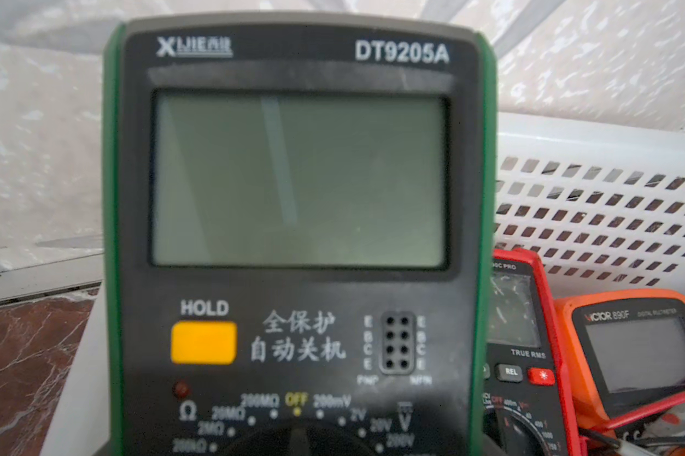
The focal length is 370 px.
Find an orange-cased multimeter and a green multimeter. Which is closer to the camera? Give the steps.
Orange-cased multimeter: at (636, 345), depth: about 19.1 cm
Green multimeter: at (300, 138), depth: about 7.7 cm
Comparison: 7.7 < 19.1
Answer: green multimeter
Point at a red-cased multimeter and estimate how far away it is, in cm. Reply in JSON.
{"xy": [530, 416], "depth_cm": 16.7}
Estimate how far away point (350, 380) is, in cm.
7.5
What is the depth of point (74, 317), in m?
0.24
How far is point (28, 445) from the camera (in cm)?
20.9
